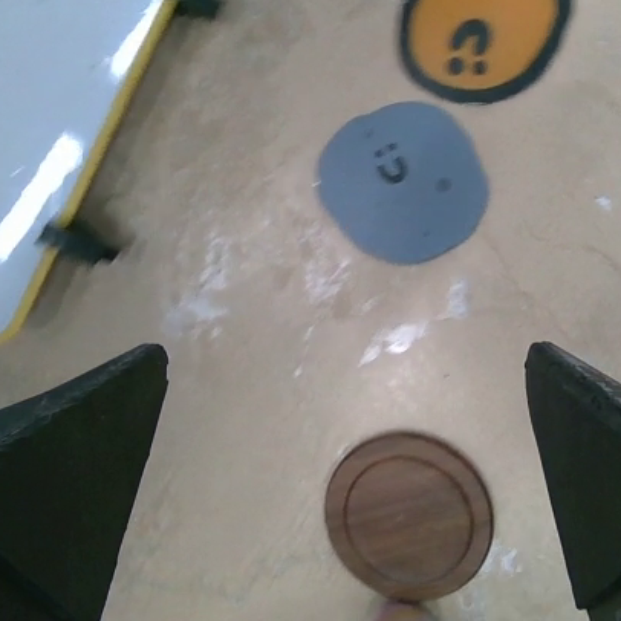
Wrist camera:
[request] Moving the small whiteboard at <25, 13> which way, left or right, would make it less off-centre in the picture?
(A) right (B) left
[reply] (A)
[request] Would the black-rimmed orange coaster at <487, 9> be in the half of this photo touching the neighbouring image if the neighbour went on the left?
(A) yes (B) no
[reply] (B)
